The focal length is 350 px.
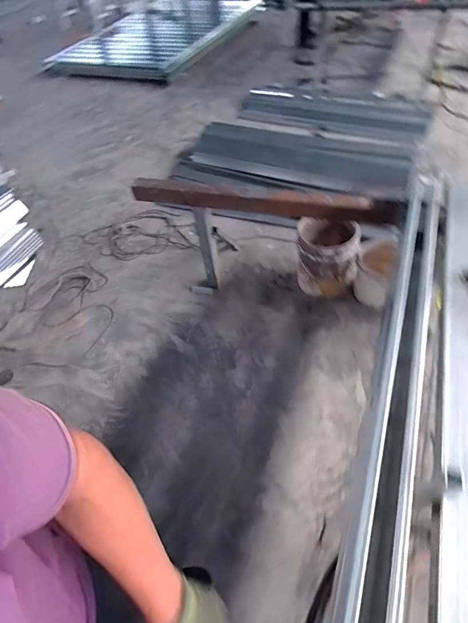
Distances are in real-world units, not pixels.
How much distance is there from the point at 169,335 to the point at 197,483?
76.8 centimetres

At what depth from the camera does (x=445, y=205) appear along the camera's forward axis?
1.216 metres

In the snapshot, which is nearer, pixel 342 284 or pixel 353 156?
pixel 342 284

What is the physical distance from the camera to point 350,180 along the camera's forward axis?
7.474 ft

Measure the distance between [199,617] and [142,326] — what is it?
1.573m

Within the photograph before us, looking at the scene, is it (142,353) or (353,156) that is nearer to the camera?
(142,353)

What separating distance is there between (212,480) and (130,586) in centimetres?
105.0

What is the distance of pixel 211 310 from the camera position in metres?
1.957

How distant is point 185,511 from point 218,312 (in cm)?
95.7

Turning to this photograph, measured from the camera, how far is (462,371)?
878 mm

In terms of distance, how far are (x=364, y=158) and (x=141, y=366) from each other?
1.822m

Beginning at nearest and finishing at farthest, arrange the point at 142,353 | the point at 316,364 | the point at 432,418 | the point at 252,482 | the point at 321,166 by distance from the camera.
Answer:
the point at 432,418, the point at 252,482, the point at 316,364, the point at 142,353, the point at 321,166

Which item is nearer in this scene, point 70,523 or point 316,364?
point 70,523

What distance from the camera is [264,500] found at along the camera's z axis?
4.471 ft

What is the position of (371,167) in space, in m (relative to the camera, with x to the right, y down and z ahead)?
(0.848, -0.890, 2.186)

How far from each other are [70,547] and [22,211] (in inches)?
95.42

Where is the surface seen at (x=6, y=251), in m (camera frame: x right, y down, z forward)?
(-1.370, -0.364, 2.128)

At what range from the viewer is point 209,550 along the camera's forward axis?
126.5 centimetres

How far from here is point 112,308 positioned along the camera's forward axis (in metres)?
2.030

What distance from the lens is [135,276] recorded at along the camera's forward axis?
86.62 inches

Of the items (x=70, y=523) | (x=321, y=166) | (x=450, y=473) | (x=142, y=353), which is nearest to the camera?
(x=70, y=523)

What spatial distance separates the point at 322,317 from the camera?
6.013 feet

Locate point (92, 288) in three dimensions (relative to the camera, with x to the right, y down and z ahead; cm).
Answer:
(-85.6, -14.0, 213.5)
